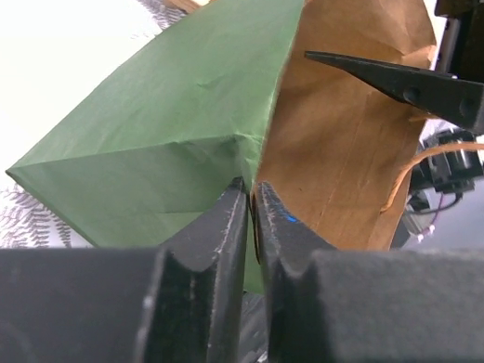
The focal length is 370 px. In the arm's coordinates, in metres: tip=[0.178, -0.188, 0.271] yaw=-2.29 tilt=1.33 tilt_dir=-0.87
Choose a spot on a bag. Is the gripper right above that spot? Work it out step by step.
Bag: pixel (145, 154)
Where the gripper would land: (109, 250)
Gap right in the picture ≈ -0.036 m, ignoring height (the point only appears right of the landing spot because of the viewpoint)
Gap up in the picture ≈ 0.018 m
Picture right, in the arm's axes = (cos(yaw), sin(yaw)) = (cos(-2.29), sin(-2.29)) = (-0.659, -0.752)
Picture up, in the arm's axes = (-sin(yaw), cos(yaw)) = (0.752, -0.659)
Move = gap right · picture right + gap up · picture up = -0.036 · (-0.659, -0.752) + 0.018 · (0.752, -0.659) = (0.037, 0.015) m
Target = tip + move = (0.178, -0.188) + (0.037, 0.015) = (0.215, -0.173) m
Distance to move = √(0.037² + 0.015²) = 0.040 m
Lined up (within 0.02 m)? 0.040 ≥ 0.02, so no
